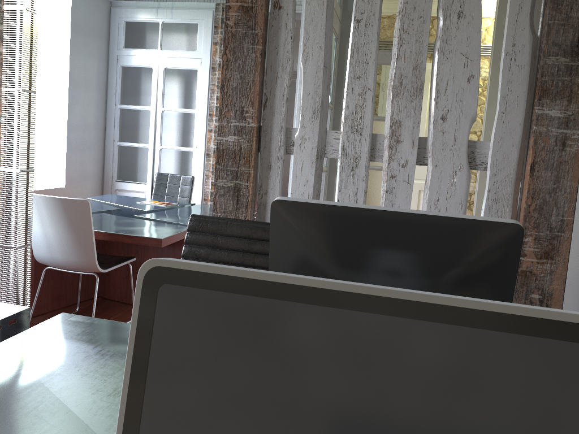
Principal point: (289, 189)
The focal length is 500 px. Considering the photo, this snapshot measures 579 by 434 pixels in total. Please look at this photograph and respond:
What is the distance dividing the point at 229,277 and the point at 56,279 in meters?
3.59

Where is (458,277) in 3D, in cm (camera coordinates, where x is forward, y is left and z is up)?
(95, -32, -17)

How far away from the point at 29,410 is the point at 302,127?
146cm

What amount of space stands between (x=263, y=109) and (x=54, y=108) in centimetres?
387

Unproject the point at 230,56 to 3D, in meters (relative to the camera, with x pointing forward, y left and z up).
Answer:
(2.16, 0.25, 0.57)

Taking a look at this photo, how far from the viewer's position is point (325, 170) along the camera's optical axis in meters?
3.41

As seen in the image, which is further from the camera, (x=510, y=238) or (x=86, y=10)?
(x=86, y=10)

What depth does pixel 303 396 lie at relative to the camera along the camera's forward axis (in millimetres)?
411

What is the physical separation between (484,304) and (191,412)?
0.26 metres

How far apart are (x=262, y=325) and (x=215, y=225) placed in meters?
1.51

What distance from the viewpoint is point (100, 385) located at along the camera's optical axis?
1167mm

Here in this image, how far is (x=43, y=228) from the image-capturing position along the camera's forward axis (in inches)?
117

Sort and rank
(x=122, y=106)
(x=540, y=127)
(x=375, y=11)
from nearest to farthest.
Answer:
(x=540, y=127) < (x=375, y=11) < (x=122, y=106)

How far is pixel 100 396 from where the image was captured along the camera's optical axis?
3.68 ft

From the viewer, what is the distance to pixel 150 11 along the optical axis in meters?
5.63

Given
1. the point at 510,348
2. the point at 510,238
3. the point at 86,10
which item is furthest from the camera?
the point at 86,10

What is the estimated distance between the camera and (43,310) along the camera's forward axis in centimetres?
351

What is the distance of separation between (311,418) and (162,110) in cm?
560

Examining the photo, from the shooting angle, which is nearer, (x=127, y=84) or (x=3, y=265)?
(x=3, y=265)

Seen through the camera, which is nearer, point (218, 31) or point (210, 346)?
point (210, 346)

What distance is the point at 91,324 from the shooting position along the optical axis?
1528mm

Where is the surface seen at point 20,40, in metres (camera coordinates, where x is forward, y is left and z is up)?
(2.44, 1.31, 0.72)

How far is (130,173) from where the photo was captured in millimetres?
6238
